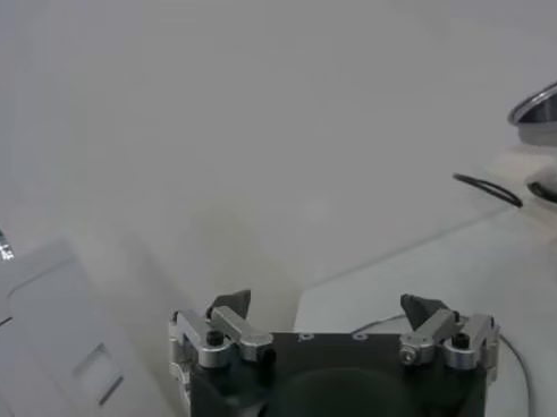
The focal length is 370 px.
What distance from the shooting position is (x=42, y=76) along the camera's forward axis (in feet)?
2.224

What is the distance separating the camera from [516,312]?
1.396 feet

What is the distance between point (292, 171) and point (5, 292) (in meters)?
0.469

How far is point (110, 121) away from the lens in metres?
0.687

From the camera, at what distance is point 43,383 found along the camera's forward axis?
1.785 ft

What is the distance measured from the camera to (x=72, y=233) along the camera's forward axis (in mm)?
743

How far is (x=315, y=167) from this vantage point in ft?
2.225

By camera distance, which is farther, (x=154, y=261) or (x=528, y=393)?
(x=154, y=261)

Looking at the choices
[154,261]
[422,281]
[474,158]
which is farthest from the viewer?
[154,261]

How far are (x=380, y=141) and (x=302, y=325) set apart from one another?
0.348 m

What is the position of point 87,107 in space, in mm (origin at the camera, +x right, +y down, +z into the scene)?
(-335, -179, 684)

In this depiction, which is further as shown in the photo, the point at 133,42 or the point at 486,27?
the point at 133,42

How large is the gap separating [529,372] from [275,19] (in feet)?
1.988

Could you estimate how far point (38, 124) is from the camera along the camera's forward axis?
2.288 ft

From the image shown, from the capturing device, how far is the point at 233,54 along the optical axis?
2.112ft

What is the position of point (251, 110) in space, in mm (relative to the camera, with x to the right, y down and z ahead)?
(-47, -173, 664)

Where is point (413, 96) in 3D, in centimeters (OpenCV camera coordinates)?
(23.5, -19.4, 63.2)

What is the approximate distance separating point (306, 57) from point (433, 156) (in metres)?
0.285

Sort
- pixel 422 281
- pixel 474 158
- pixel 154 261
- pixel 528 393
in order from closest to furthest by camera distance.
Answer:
1. pixel 528 393
2. pixel 422 281
3. pixel 474 158
4. pixel 154 261

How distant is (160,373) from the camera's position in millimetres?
801

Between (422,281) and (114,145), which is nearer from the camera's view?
(422,281)

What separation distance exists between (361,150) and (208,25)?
336mm

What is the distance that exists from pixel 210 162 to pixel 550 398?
0.584 m
